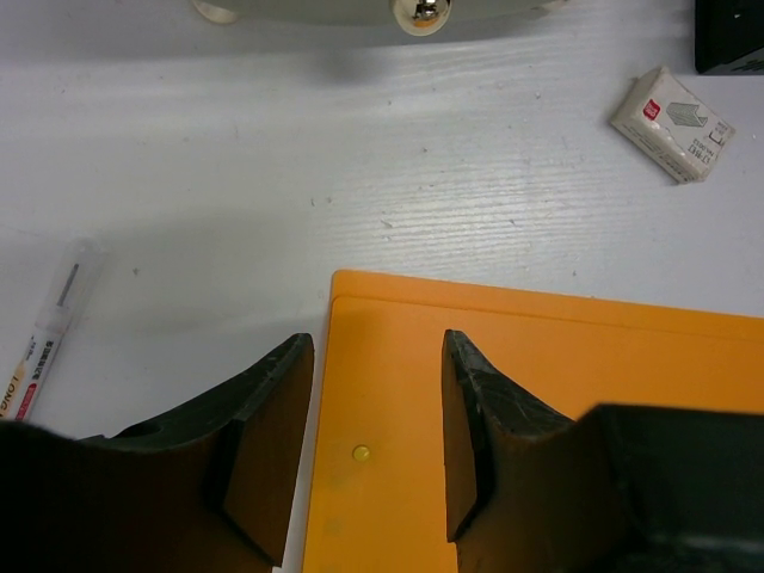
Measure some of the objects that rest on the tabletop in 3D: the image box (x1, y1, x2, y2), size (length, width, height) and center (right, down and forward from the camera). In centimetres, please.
small white box: [611, 67, 735, 183]; [5.5, 3.3, 1.6]; [14.5, -8.0, 23.4] cm

